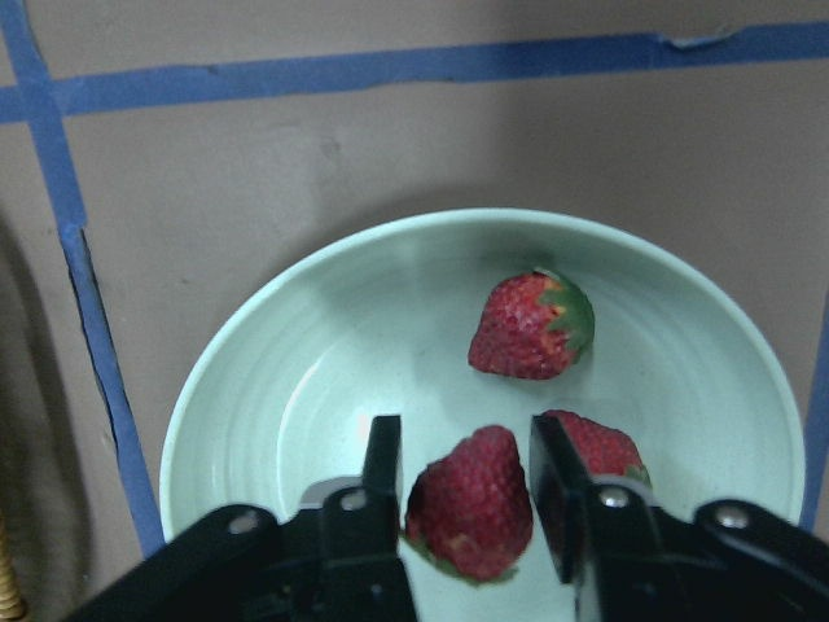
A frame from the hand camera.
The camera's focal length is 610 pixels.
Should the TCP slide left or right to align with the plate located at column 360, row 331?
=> Left.
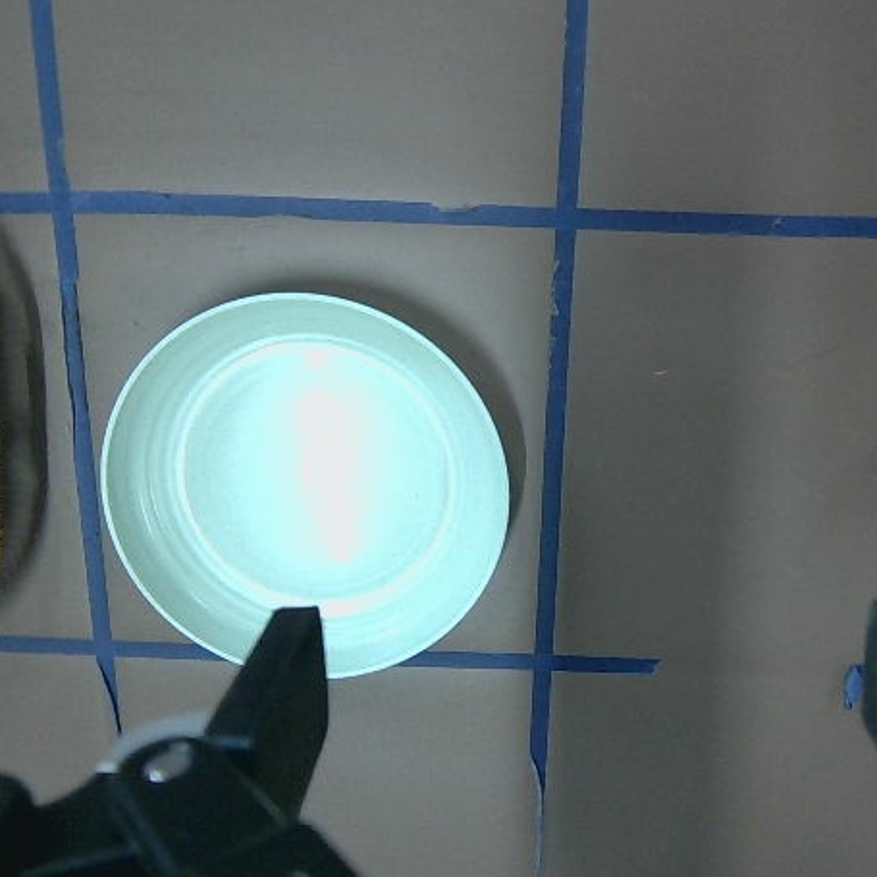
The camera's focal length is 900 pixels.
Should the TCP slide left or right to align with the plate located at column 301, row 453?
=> Left.
